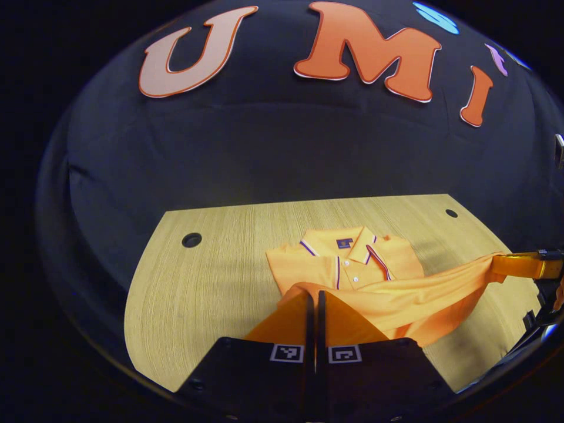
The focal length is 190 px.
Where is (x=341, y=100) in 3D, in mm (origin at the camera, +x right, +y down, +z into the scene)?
(125, -300, 357)

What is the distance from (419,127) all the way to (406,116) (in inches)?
2.51

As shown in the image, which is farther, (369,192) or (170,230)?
(369,192)

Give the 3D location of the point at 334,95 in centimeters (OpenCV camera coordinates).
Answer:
(10.7, -31.0, 34.8)

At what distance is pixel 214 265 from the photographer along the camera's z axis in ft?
1.235

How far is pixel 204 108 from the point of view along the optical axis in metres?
0.357

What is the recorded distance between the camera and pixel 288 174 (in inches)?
19.86

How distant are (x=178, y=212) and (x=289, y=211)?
0.362m

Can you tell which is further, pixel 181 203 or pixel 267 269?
pixel 181 203

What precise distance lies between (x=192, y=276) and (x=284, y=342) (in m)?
0.343

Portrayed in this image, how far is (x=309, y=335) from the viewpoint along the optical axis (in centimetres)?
8.0

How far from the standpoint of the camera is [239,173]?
0.490 meters

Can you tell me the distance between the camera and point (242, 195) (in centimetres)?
54.3

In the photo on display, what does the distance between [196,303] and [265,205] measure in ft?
1.204

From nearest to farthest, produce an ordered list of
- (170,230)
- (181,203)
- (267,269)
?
(267,269), (170,230), (181,203)

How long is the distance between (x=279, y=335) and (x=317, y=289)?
6.4 centimetres

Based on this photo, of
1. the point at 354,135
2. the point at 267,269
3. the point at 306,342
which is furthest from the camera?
the point at 354,135

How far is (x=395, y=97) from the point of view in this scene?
0.333 meters

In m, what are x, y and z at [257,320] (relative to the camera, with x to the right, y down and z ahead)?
(-0.050, 0.207, 0.268)

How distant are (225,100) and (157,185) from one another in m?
0.339

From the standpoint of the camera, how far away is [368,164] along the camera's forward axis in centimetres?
48.6

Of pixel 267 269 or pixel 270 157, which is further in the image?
pixel 270 157

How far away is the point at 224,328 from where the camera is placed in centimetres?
25.2
